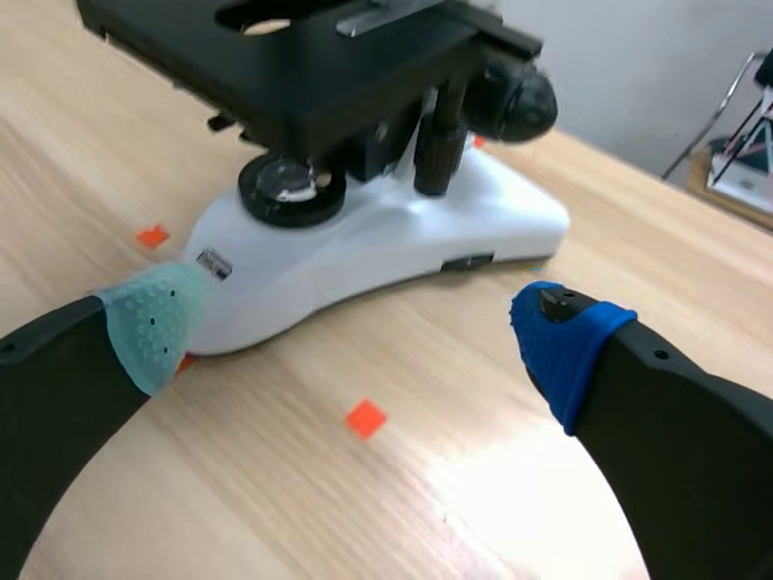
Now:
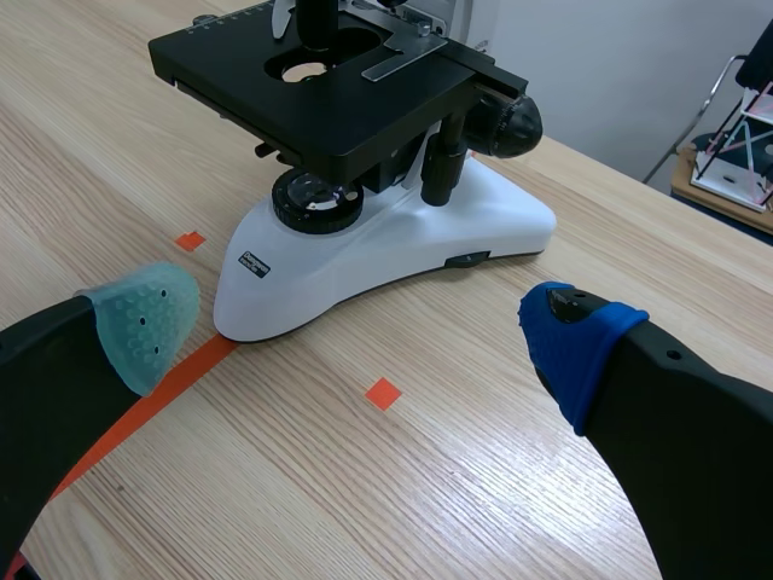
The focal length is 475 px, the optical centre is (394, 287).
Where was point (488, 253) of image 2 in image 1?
[492, 255]
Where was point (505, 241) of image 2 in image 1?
[511, 242]
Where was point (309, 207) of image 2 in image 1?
[280, 197]
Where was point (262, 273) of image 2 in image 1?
[224, 274]
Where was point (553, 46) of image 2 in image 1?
[562, 45]
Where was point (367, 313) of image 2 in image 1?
[351, 323]
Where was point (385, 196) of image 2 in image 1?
[373, 187]
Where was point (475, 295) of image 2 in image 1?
[476, 304]
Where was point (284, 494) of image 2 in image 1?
[239, 544]
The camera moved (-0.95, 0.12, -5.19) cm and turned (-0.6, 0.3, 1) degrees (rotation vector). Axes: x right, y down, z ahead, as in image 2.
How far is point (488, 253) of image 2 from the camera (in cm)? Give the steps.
Same point in image 1: (492, 255)
Lens distortion: small
Without the rotation = (492, 255) rotated by (0.6, -0.3, -1) degrees = (489, 248)
Parallax in y = 248 - 253 = -5 px, too small to triangulate
Depth ≈ 40.9 cm
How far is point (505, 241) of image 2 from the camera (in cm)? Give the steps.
Same point in image 1: (511, 242)
Lens distortion: small
Without the rotation = (511, 242) rotated by (0.6, -0.3, -1) degrees = (508, 235)
Parallax in y = 235 - 241 = -6 px, too small to triangulate
Depth ≈ 40.2 cm
